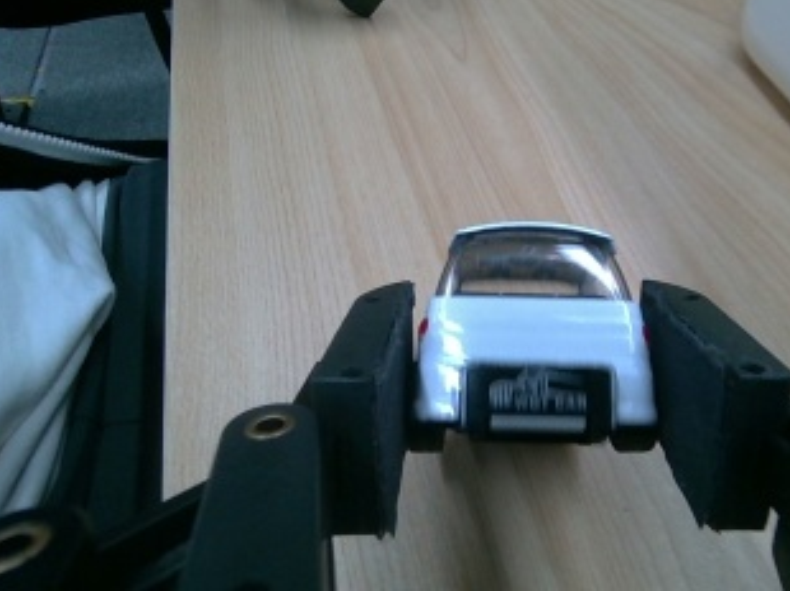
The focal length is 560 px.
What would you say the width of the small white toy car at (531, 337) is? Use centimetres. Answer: 3.7 centimetres
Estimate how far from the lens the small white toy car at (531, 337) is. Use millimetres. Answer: 89 millimetres
